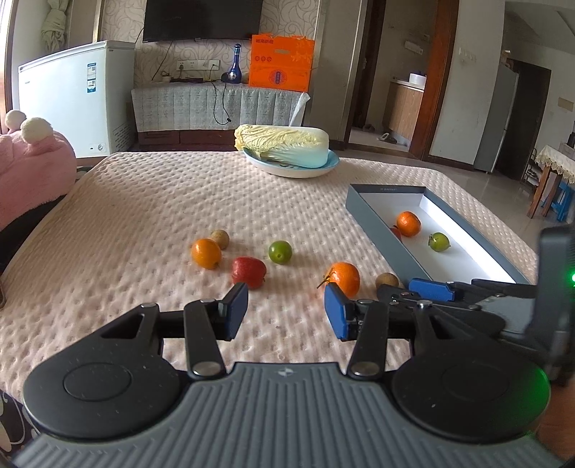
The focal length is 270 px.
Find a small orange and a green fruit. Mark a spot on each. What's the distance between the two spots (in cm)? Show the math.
Small orange: pixel (206, 252), depth ~ 27.3 cm
Green fruit: pixel (280, 252), depth ~ 29.6 cm
Difference in the image plane ~ 7.7 cm
Depth difference = 29.6 - 27.3 = 2.3 cm
Total distance = sqrt(difference in the image plane**2 + depth difference**2) = sqrt(7.7**2 + 2.3**2) = 8.0 cm
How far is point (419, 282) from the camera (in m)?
0.236
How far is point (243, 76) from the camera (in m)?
1.805
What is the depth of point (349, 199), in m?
0.425
